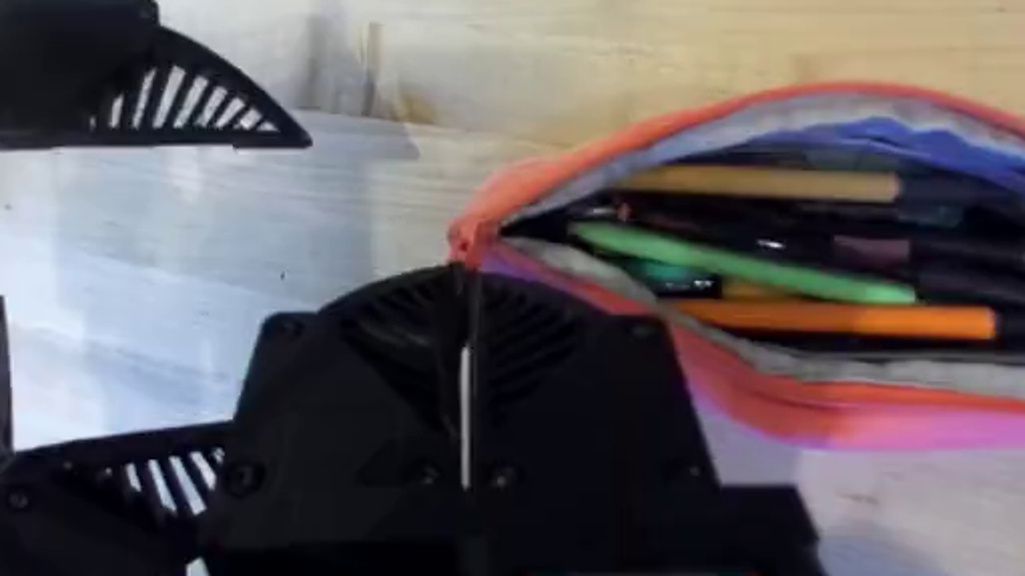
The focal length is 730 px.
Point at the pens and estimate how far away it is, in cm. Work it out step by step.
Location: (811, 277)
Edges: (571, 231), (915, 302)
Apparent size = √((915 − 571)² + (302 − 231)²) = 351 px
Real size ≈ 11.3 cm
Distance from the camera = focal length × real size ÷ apparent size = 730 × 11.3 ÷ 351 = 23.5 cm
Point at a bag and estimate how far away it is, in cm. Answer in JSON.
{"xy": [771, 247], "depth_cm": 25.1}
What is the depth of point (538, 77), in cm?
32.4
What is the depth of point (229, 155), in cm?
37.1
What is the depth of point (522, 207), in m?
0.232
